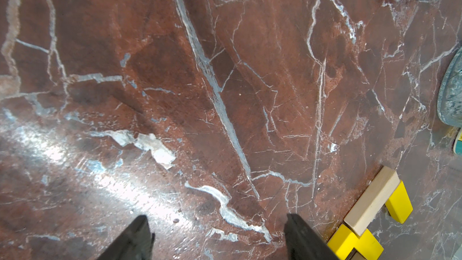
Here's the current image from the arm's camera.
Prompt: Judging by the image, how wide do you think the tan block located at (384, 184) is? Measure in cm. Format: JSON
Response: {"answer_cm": 2.8}

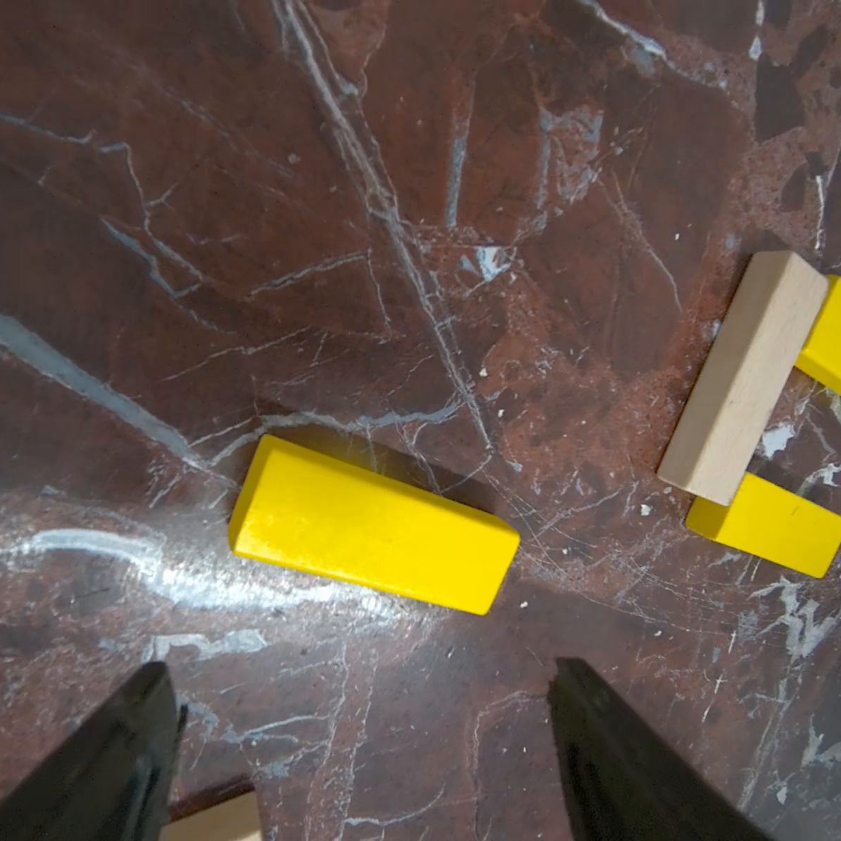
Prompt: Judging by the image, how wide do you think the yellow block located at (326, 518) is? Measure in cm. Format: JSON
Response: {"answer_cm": 3.1}

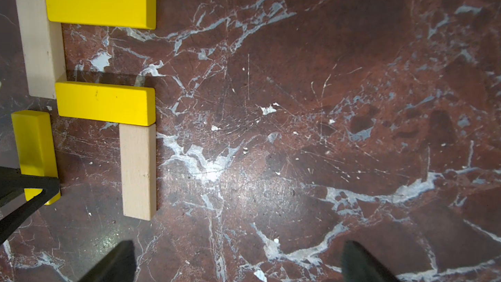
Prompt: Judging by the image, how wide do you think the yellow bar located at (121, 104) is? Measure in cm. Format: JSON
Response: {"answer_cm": 3.1}

